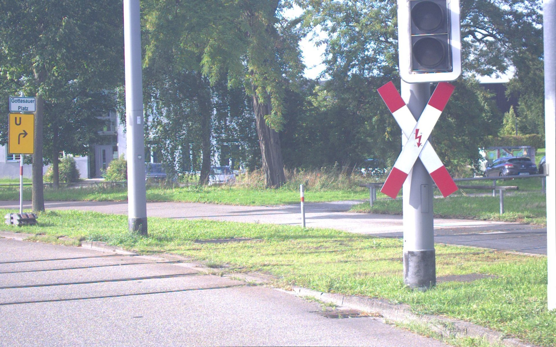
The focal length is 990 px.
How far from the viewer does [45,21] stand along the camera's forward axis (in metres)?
23.1

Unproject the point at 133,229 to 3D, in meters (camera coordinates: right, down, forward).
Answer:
(-2.86, 1.18, 19.92)

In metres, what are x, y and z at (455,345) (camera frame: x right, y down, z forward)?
(1.43, 1.39, 7.91)

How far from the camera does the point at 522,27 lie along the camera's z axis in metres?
38.1

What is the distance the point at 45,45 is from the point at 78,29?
4.44 feet

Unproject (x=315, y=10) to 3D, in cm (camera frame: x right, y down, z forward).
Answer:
(148, -595, 3720)

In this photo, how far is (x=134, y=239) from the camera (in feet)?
57.4

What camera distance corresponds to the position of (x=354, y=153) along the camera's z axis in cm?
4169

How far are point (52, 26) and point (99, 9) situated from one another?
7.49 ft

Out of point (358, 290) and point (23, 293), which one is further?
point (23, 293)

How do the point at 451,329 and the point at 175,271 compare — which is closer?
the point at 451,329

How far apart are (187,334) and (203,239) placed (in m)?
9.79

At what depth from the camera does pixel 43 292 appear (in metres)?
11.7

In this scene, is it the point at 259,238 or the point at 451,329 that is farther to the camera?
the point at 259,238

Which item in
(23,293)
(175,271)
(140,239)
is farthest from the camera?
(140,239)

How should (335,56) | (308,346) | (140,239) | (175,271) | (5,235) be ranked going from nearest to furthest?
(308,346), (175,271), (140,239), (5,235), (335,56)

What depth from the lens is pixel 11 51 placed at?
22.4 meters

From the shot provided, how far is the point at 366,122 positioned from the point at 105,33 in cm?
2099

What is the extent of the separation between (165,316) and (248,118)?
109 ft

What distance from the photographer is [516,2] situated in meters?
38.3

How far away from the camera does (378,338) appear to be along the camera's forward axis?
8.45m

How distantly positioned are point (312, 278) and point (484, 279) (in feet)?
6.81

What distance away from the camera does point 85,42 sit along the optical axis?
22.0 meters
